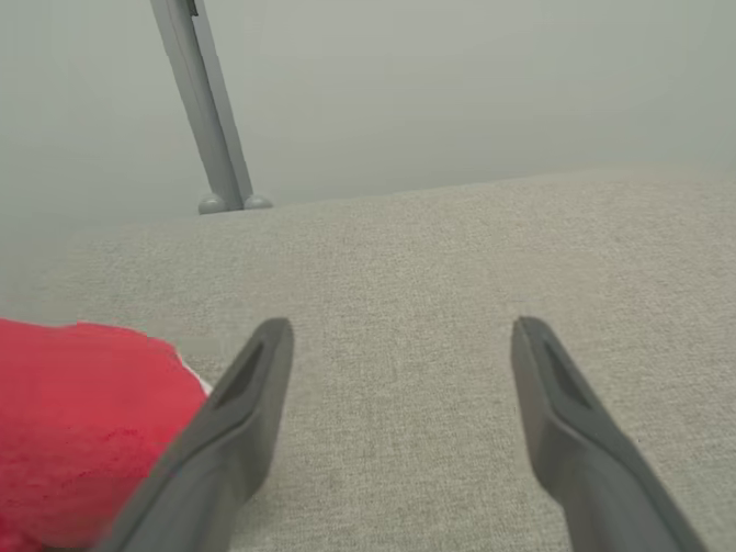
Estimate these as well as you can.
how much deeper in the frame is the surface at (671,17) than the surface at (323,395)
14.4 in
Distance of the surface at (58,141) from the lens?
28.0 in
How far away from the viewer does the surface at (145,130) sit?
27.9 in
How far back is the surface at (172,136) relative to the surface at (530,11), as seen by the camera?
3.8 in
Under 10 in from the camera, the surface at (504,90)?
no
What's the distance between the surface at (504,90) and the surface at (530,11)?
3.6 in
